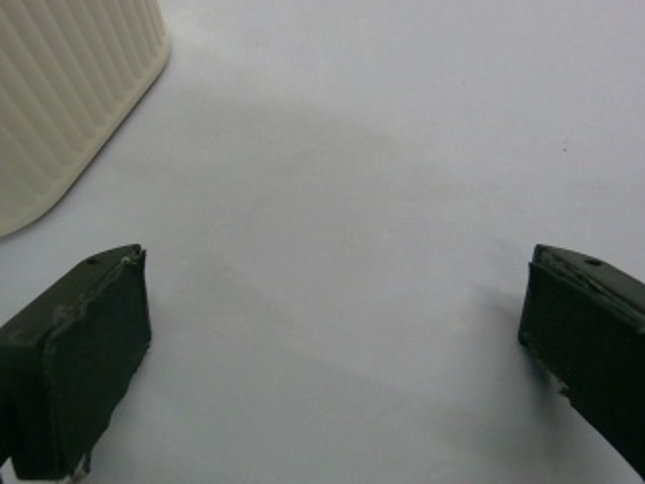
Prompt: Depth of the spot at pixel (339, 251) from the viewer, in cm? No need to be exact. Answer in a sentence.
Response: The spot at pixel (339, 251) is at a depth of 11 centimeters.

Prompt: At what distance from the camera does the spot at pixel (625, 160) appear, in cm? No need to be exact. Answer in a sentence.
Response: From the lens, the spot at pixel (625, 160) is about 13 centimeters away.

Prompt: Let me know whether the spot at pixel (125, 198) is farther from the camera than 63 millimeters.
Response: yes

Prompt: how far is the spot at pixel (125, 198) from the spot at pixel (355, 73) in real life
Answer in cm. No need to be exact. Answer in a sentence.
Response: The real-world distance between the spot at pixel (355, 73) and the spot at pixel (125, 198) is approximately 8 centimeters.

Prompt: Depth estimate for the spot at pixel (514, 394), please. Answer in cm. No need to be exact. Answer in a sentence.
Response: The camera is separated from the spot at pixel (514, 394) by 10 centimeters.

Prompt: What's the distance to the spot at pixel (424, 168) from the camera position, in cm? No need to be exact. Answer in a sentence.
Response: In this image, the depth of the spot at pixel (424, 168) is roughly 13 centimeters.

